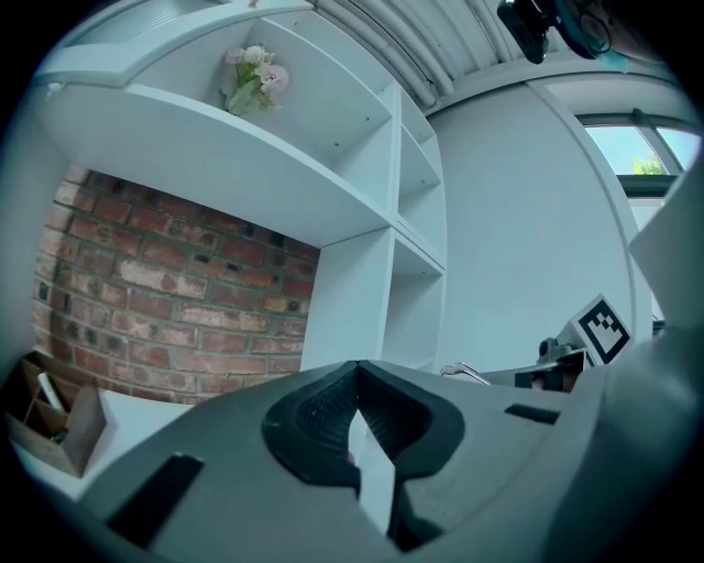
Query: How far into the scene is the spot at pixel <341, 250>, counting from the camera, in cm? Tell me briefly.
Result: In this image, the depth of the spot at pixel <341, 250> is roughly 36.0 centimetres.
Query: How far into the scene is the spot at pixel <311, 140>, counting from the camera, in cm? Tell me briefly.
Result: In this image, the depth of the spot at pixel <311, 140> is roughly 40.4 centimetres.
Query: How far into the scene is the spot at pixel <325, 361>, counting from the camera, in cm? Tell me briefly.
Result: In this image, the depth of the spot at pixel <325, 361> is roughly 31.7 centimetres.
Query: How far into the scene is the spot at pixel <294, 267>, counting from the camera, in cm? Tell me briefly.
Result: In this image, the depth of the spot at pixel <294, 267> is roughly 47.0 centimetres.
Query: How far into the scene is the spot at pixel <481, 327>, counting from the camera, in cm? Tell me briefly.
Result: In this image, the depth of the spot at pixel <481, 327> is roughly 57.3 centimetres.
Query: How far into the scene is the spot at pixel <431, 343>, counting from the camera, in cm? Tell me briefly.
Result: In this image, the depth of the spot at pixel <431, 343> is roughly 42.1 centimetres.
